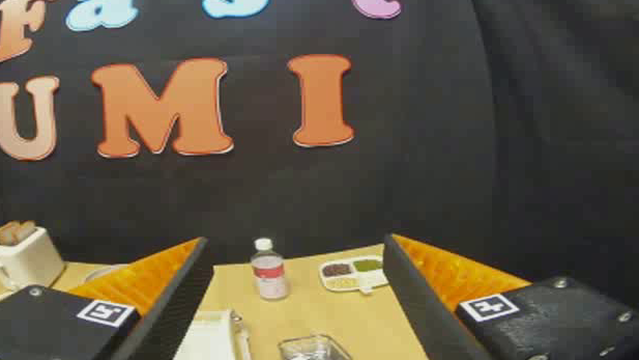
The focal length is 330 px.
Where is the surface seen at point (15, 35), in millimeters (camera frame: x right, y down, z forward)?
(-837, -398, 532)

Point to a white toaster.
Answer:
[20, 256]

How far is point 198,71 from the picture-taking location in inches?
27.28

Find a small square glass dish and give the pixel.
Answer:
(315, 359)

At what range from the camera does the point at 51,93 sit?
1.988 feet

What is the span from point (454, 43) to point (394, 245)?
87.1 centimetres

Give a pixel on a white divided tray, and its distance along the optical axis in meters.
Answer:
[353,273], 0.837 meters

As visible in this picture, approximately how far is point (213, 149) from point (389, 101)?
1.516 feet

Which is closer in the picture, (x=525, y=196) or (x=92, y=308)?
(x=92, y=308)

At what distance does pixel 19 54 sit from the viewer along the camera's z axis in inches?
21.63

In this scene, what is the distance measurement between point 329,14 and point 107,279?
0.84 m

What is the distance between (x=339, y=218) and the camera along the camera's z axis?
854mm

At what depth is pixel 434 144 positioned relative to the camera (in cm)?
86.6

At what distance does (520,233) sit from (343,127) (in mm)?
645

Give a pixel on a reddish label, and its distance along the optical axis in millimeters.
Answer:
(268, 272), 677 millimeters

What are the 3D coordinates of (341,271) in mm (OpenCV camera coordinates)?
(60, 278, 850)

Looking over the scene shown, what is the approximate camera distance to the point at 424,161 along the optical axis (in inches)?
34.62

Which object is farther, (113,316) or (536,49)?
(536,49)

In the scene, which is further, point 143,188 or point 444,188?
point 444,188

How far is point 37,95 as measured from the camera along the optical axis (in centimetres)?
59.6

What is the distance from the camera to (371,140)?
0.83 meters
